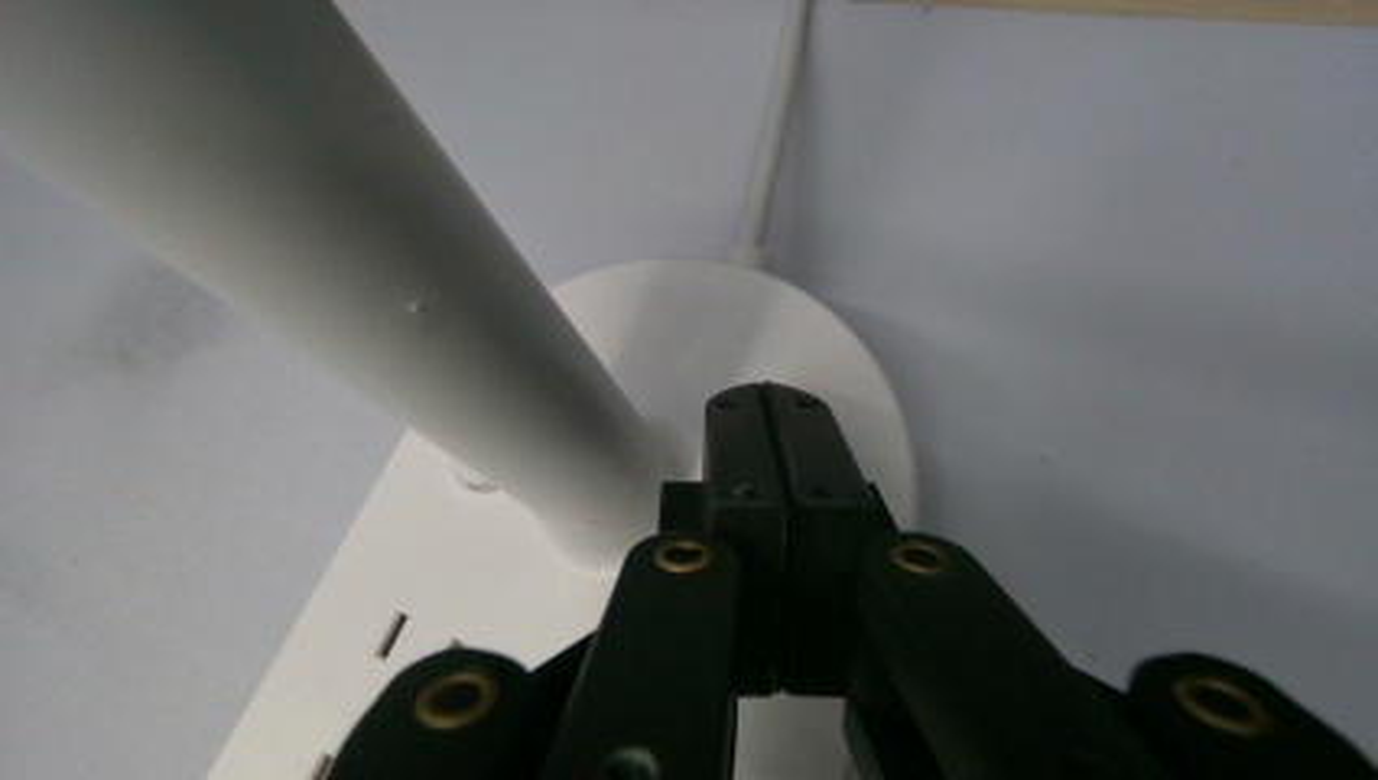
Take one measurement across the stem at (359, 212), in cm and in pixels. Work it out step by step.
Real size ≈ 2.0 cm
Endpoints: (279, 328), (421, 126)
Size in pixels = √((421 − 279)² + (328 − 126)²) = 247 px
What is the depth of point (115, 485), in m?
0.198
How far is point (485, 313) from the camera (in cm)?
6.7
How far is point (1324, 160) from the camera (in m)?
0.148
